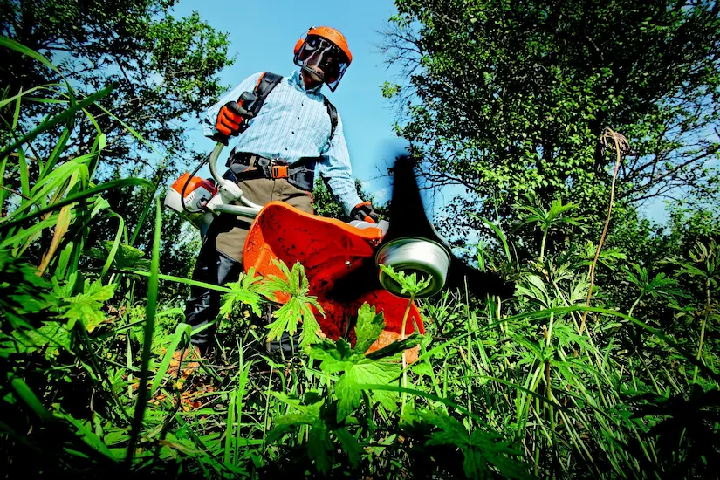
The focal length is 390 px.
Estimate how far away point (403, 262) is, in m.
1.091
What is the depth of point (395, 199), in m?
1.207
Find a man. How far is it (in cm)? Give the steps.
Position in the image: (277, 161)
Opposite edges: (201, 352), (332, 30)
Apparent span = √((332 − 201)² + (352 − 30)²) = 348 px
Real span ≈ 179.1 cm
Distance from the camera = focal length × real span ÷ apparent span = 390 × 179.1 ÷ 348 = 200.7 cm
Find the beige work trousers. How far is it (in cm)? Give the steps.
Position in the image: (260, 197)
Opposite edges: (216, 244), (292, 185)
Apparent span = √((292 − 216)² + (244 − 185)²) = 96 px
Real span ≈ 47.2 cm
Distance from the camera = focal length × real span ÷ apparent span = 390 × 47.2 ÷ 96 = 191.8 cm
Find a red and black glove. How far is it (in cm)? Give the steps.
Position in the image: (229, 121)
Opposite edges: (216, 140), (241, 106)
Apparent span = √((241 − 216)² + (140 − 106)²) = 42 px
Real span ≈ 17.7 cm
Distance from the camera = focal length × real span ÷ apparent span = 390 × 17.7 ÷ 42 = 164.4 cm
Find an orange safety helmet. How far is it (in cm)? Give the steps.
Position in the image: (322, 56)
Opposite edges: (305, 33), (341, 77)
Apparent span = √((341 − 305)² + (77 − 33)²) = 57 px
Real span ≈ 31.0 cm
Distance from the camera = focal length × real span ÷ apparent span = 390 × 31.0 ÷ 57 = 212.1 cm
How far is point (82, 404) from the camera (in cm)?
75.0
